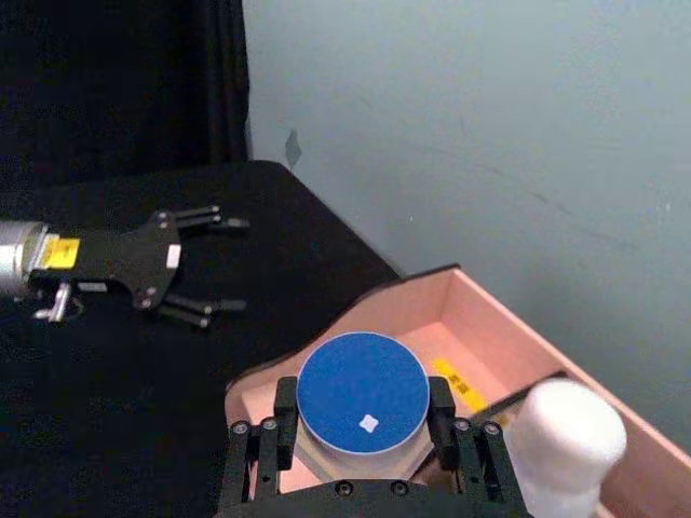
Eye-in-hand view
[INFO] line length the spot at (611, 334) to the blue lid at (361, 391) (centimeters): 27
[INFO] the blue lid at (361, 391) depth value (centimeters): 15
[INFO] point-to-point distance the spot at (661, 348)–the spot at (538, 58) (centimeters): 23
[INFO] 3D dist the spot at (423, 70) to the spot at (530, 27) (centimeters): 13
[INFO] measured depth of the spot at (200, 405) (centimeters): 37
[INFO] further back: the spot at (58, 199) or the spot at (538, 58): spot at (58, 199)
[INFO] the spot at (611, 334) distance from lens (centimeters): 33
